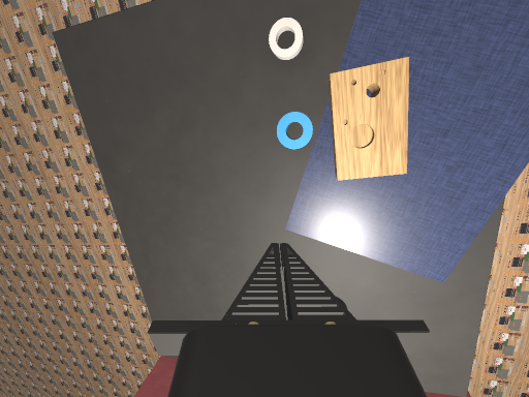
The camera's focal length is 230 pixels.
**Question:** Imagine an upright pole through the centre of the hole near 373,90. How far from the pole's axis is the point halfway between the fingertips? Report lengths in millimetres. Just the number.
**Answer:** 158

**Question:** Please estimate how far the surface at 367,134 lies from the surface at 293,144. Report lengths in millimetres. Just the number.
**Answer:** 125

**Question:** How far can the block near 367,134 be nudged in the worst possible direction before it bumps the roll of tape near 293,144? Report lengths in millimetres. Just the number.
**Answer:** 33

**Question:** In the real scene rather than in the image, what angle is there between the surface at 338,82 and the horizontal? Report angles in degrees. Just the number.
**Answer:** 0

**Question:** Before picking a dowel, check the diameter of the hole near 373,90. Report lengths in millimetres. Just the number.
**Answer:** 19

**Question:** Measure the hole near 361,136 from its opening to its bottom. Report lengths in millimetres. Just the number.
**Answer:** 13

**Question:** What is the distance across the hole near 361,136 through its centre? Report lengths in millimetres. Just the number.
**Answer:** 37

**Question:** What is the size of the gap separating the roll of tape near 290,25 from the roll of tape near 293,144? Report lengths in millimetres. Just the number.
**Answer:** 87

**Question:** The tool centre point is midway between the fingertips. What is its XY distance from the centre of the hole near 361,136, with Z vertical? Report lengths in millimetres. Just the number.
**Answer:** 107

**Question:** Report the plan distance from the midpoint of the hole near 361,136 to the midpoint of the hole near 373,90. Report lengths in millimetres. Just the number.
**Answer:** 65

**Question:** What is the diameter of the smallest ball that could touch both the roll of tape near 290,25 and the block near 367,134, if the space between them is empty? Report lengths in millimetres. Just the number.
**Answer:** 69

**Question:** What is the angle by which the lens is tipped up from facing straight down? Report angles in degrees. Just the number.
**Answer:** 23

